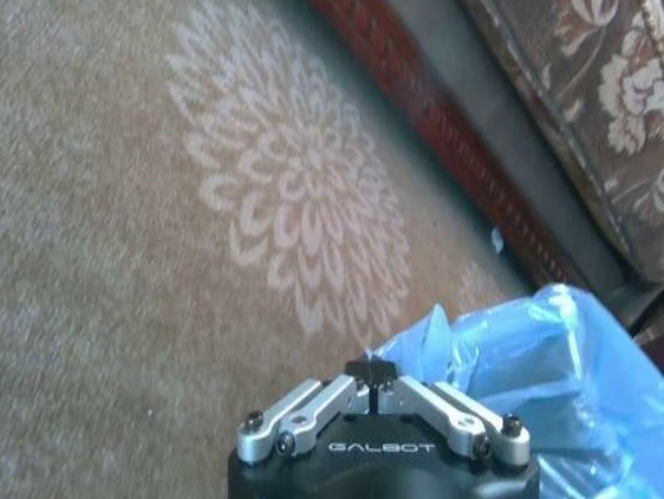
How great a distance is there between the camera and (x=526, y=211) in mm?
881

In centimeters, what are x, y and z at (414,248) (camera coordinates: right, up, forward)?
(15.6, 0.2, 71.7)

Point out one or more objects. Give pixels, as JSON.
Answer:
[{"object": "blue film", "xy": [546, 369]}]

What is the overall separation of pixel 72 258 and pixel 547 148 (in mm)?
806

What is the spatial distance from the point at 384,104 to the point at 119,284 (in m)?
0.702

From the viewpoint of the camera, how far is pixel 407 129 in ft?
3.048

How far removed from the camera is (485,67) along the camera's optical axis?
66.9 cm

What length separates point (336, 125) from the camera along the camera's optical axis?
2.238 ft

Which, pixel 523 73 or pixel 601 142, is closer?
pixel 523 73

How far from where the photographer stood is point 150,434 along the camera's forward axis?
0.287 metres

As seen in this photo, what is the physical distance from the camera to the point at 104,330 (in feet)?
0.959

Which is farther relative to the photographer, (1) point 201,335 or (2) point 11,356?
(1) point 201,335

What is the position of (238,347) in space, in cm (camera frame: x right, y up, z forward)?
(-8.8, -6.8, 36.8)

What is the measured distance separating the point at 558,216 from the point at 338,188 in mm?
605

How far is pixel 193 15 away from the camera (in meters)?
0.509

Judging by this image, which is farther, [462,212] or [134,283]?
[462,212]

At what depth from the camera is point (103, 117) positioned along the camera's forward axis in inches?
14.10

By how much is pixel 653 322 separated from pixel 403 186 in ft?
3.117
